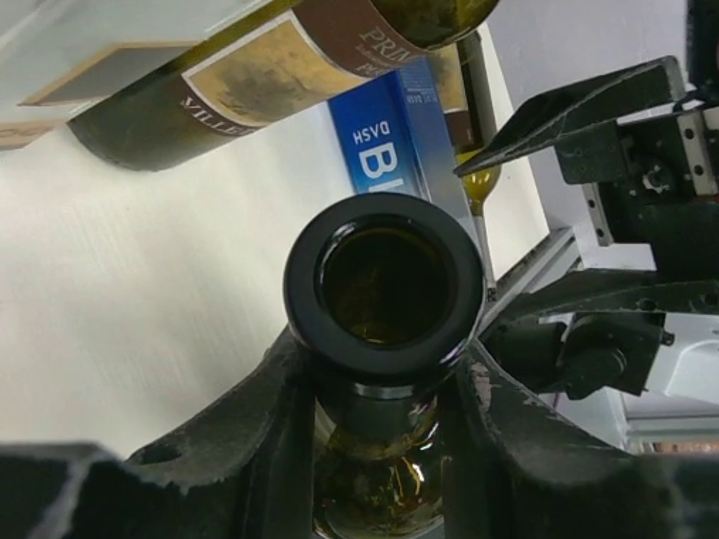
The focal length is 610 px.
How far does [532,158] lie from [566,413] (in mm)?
328

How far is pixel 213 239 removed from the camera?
1.118 feet

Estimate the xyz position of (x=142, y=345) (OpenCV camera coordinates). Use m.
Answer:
(-0.103, 0.036, 0.298)

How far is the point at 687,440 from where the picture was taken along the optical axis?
0.810 metres

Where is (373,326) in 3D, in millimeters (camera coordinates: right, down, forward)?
(3, 11, 118)

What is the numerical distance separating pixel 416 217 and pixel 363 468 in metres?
0.067

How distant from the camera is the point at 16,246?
0.261m

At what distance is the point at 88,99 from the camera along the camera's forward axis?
19.0 centimetres

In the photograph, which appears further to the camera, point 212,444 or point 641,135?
point 641,135

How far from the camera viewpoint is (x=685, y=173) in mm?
323

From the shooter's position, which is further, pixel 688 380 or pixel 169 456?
pixel 688 380

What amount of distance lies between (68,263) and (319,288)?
222 millimetres

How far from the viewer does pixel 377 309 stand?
0.376ft

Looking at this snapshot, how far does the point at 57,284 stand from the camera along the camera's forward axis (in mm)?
271

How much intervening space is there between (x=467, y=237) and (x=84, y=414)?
0.235 metres

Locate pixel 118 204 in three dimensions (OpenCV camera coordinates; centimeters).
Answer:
(-11.5, -3.1, 29.9)

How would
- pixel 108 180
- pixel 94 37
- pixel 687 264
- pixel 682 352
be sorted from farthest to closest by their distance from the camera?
pixel 682 352
pixel 687 264
pixel 108 180
pixel 94 37

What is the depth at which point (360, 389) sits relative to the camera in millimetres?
91

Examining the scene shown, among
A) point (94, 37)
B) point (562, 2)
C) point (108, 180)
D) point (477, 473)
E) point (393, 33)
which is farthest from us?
point (562, 2)

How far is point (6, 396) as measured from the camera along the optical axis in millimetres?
249

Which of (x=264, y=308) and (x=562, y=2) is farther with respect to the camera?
(x=562, y=2)

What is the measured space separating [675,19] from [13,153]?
2.231 feet

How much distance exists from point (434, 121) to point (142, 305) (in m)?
0.244
